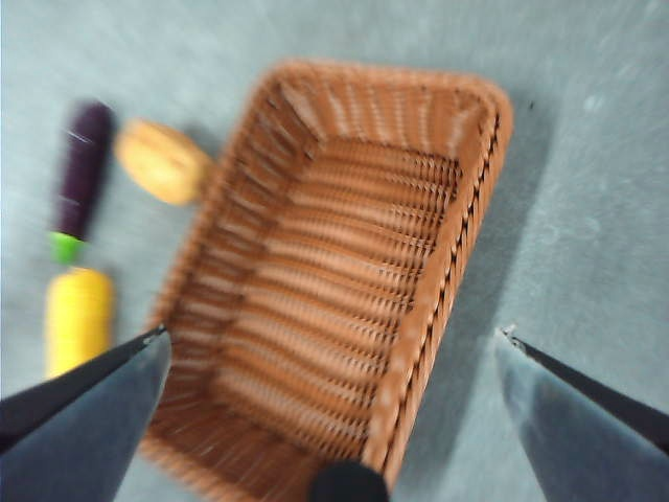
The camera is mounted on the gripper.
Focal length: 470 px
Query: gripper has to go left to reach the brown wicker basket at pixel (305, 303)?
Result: yes
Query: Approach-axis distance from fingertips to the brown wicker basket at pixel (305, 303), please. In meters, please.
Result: approximately 0.196 m
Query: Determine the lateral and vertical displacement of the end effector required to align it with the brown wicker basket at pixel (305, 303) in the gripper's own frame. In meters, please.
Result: left: 0.027 m, down: 0.092 m
